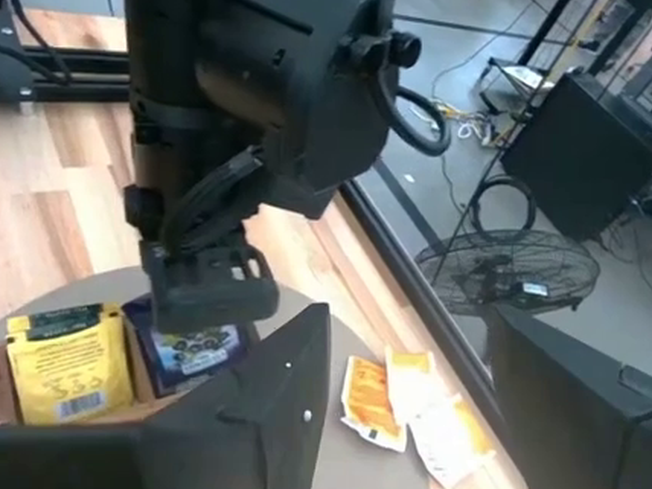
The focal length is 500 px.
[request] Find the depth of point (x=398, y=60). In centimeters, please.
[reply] That's 18.7 cm.
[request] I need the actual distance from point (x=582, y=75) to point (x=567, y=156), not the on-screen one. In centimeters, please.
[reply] Around 39.5 cm.
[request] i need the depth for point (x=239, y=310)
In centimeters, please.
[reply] Roughly 23.5 cm.
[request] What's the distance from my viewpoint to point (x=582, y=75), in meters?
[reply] Depth: 2.200 m.
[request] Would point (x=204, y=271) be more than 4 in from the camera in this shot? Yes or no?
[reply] Yes
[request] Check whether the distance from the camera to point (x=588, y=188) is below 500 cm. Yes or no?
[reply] Yes
